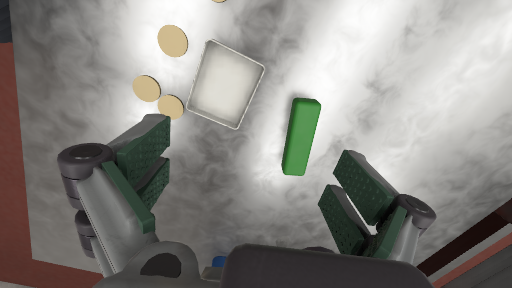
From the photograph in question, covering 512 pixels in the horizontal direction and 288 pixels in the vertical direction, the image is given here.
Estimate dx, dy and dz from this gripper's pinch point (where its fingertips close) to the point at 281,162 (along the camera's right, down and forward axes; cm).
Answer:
(7.4, 3.7, 41.7)

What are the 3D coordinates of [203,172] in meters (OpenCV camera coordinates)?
(-0.152, 0.082, 0.563)

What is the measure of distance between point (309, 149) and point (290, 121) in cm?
8.4

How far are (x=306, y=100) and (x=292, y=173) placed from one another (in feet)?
0.62

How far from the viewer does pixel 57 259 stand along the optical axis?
2.417ft

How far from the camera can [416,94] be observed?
1.537 feet

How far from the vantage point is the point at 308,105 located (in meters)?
0.43

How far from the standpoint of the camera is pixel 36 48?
0.41 meters

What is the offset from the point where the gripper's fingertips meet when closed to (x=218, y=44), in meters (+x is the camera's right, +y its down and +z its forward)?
(-0.077, -0.223, 0.272)

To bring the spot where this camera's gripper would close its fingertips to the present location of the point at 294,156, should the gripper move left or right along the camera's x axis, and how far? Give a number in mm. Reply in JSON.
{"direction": "right", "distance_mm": 97}

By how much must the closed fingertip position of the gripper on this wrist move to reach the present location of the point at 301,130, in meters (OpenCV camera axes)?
(0.107, -0.046, 0.317)

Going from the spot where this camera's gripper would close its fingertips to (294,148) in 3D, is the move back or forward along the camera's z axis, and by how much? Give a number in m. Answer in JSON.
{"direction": "forward", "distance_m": 0.339}

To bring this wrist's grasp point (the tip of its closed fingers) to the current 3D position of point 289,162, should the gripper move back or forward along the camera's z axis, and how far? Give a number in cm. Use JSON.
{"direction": "forward", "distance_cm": 35.7}

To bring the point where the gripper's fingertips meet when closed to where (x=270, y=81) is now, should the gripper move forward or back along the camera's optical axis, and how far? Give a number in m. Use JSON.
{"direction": "forward", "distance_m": 0.313}

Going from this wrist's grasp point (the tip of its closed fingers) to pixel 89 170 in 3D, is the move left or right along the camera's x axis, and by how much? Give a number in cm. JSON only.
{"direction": "left", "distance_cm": 5.6}

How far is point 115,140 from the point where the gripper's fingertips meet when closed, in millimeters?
80

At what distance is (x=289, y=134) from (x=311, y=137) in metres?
0.05

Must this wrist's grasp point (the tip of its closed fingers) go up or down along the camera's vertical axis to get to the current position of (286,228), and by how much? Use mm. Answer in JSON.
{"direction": "down", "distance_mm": 280}

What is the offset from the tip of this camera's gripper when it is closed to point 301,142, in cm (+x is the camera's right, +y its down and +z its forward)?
(11.0, -1.9, 33.2)

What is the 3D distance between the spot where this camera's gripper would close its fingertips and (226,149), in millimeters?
402
